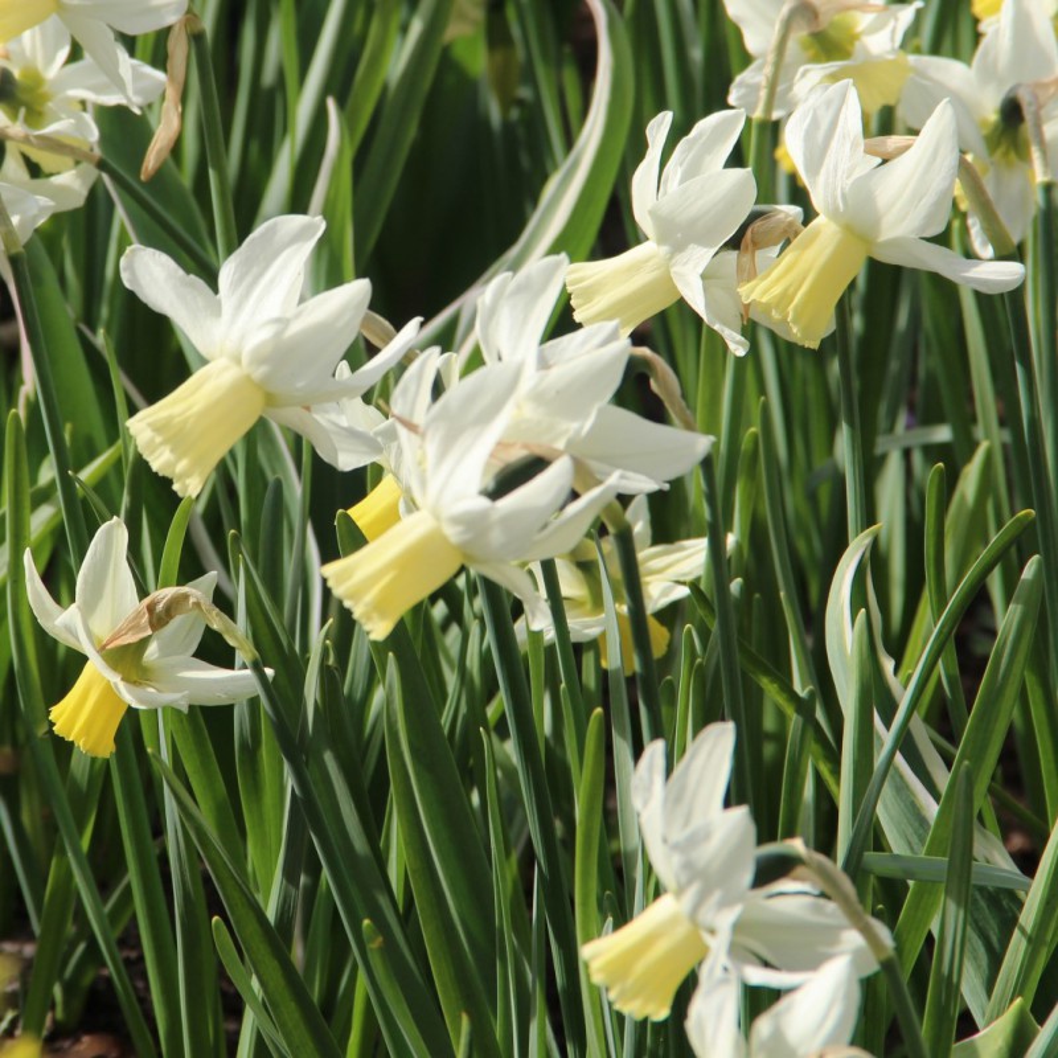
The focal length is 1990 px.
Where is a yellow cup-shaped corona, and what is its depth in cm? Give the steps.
Pixel: (197, 423)
Endpoints: (152, 467), (249, 376)
Size in pixels = sqrt((249 - 152)^2 + (467 - 376)^2) = 133 px
True size ≈ 2.6 cm
Depth = focal length * true size / size in pixels = 1990 * 2.6 / 133 = 38.9 cm
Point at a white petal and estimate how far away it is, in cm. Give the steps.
Pixel: (951, 265)
Endpoints: (872, 246), (1021, 281)
Size in pixels = sqrt((1021 - 872)^2 + (281 - 246)^2) = 153 px
True size ≈ 3.1 cm
Depth = focal length * true size / size in pixels = 1990 * 3.1 / 153 = 40.3 cm
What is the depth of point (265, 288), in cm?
38.6
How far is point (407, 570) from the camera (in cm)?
34.9
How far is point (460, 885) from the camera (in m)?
0.451
